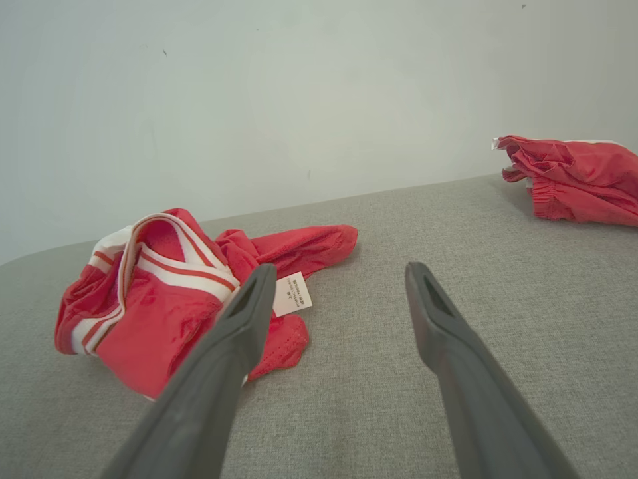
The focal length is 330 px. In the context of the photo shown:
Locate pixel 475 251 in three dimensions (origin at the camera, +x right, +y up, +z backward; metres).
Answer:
(0.138, -0.010, -0.272)

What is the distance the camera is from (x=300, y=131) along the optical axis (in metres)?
0.611

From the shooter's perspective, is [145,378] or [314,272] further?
[314,272]

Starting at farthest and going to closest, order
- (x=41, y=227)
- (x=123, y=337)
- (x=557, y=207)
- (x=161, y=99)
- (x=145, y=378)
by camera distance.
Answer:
(x=41, y=227) → (x=161, y=99) → (x=557, y=207) → (x=123, y=337) → (x=145, y=378)

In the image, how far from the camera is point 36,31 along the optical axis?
1.968ft

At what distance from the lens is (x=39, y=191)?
29.10 inches

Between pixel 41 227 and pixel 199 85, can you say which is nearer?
pixel 199 85

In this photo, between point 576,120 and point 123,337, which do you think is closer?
point 123,337

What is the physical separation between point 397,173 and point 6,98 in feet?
2.497

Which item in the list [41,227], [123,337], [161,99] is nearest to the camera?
[123,337]

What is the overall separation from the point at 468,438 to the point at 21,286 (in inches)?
22.08

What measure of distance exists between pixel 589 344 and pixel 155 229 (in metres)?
0.291

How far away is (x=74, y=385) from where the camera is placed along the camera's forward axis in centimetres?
25.0

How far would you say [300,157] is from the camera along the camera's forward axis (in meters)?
0.631

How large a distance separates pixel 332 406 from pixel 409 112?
1.714 feet

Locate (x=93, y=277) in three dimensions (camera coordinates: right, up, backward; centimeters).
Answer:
(-15.4, -2.6, -23.2)

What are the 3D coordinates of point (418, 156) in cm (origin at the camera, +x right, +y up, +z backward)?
(18.5, 15.5, -59.7)

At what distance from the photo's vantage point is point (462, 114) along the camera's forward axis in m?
0.556

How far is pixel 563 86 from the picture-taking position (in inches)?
20.13

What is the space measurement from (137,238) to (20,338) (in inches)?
8.36

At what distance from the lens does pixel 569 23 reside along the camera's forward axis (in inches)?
18.70

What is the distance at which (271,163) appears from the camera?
25.32 inches

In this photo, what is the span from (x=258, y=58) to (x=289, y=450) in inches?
23.01
